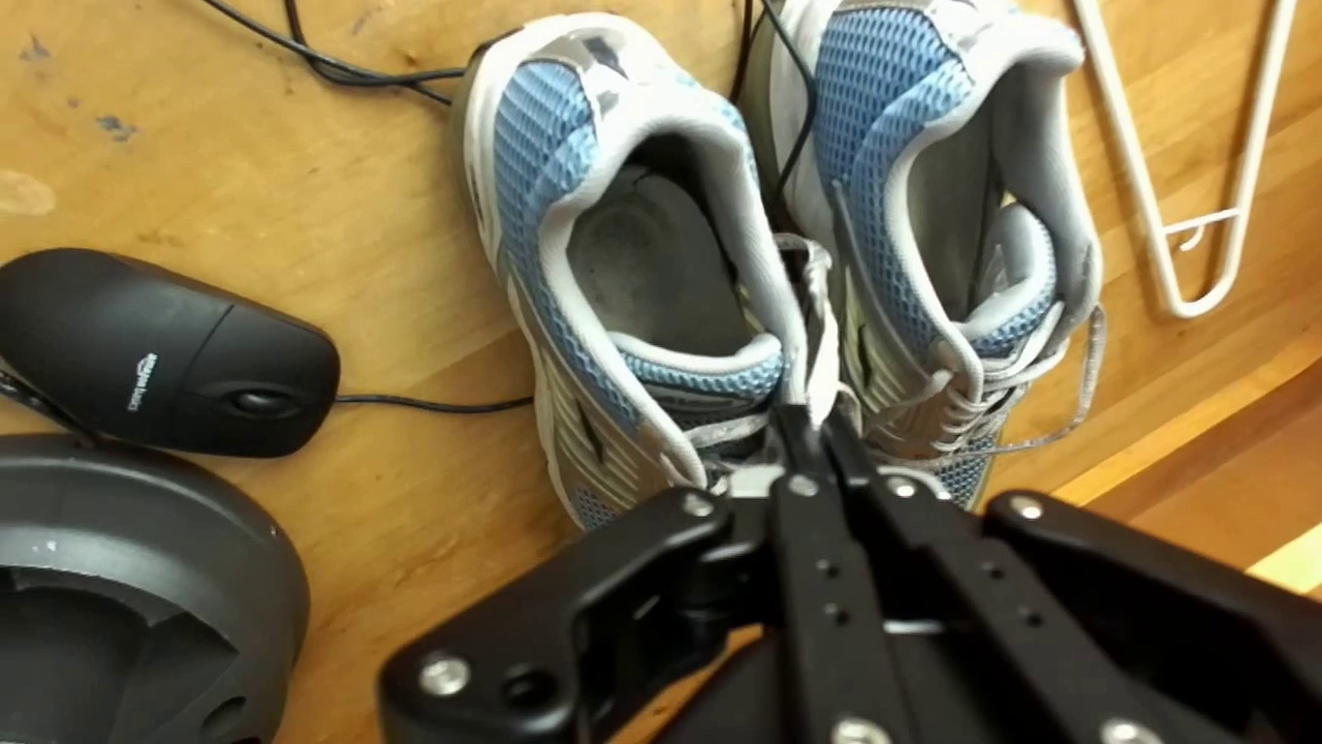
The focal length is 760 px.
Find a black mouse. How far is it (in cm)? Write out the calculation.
Position in the image: (155, 350)
Edge pixels: (139, 445), (182, 276)
Apparent size = √((182 − 139)² + (445 − 276)²) = 174 px
Real size ≈ 6.0 cm
Distance = focal length × real size / apparent size = 760 × 6.0 / 174 = 26.2 cm
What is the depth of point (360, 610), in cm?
35.1
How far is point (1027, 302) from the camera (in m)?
0.24
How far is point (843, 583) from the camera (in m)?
0.10
